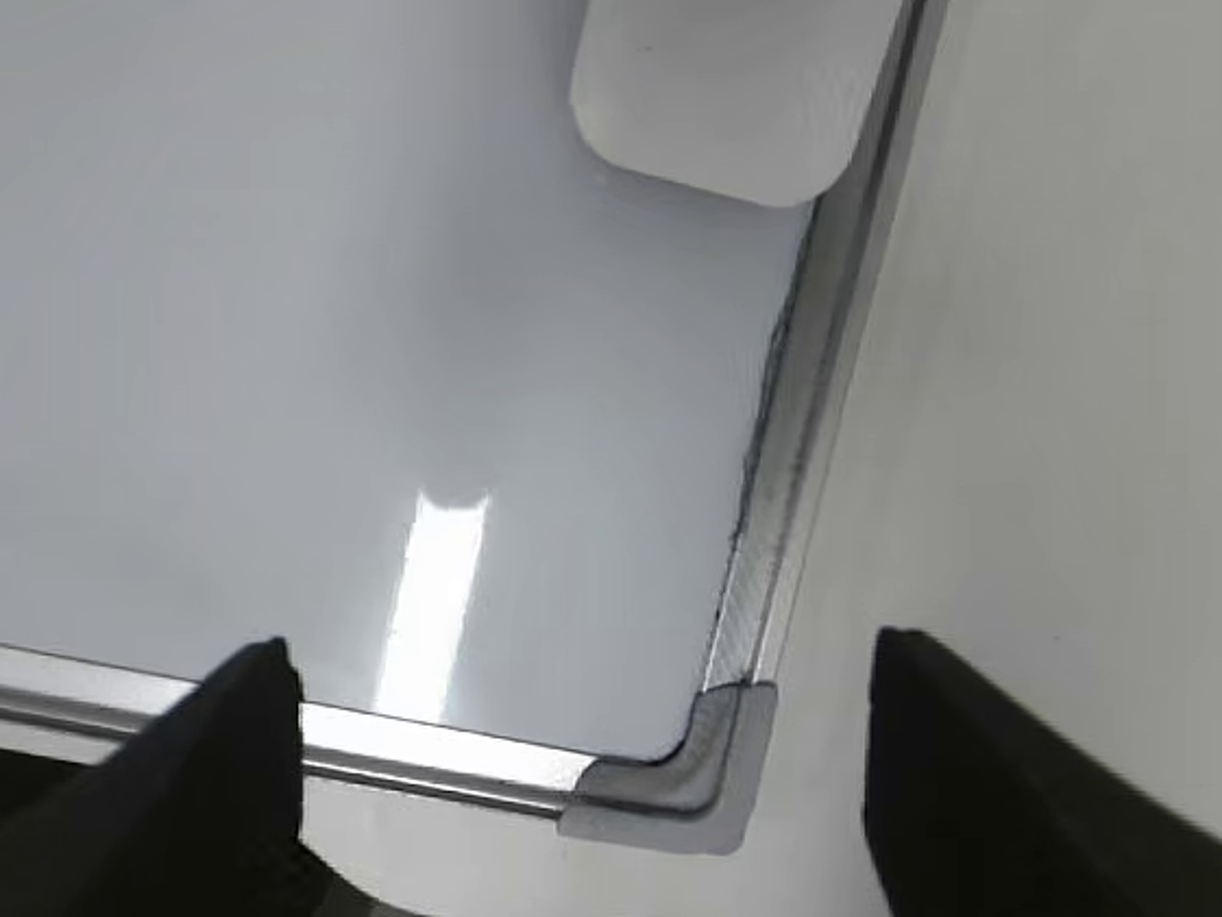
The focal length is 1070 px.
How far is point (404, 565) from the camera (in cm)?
26.3
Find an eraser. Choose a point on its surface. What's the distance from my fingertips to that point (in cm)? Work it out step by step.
Where the fingertips would meet: at (582, 707), depth ≈ 12.1 cm
Eraser: at (728, 99), depth ≈ 23.5 cm
Ahead = object depth - fingertip depth = 23.5 - 12.1 = 11.4 cm
Right of the fingertips ≈ 3.1 cm
Down from the fingertips ≈ -11.0 cm
Straight-line distance = sqrt(ahead^2 + right^2 + down^2) = sqrt(11.4^2 + 3.1^2 + (-11.0)^2) = 16.1 cm
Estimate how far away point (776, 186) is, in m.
0.239
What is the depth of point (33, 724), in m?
0.264
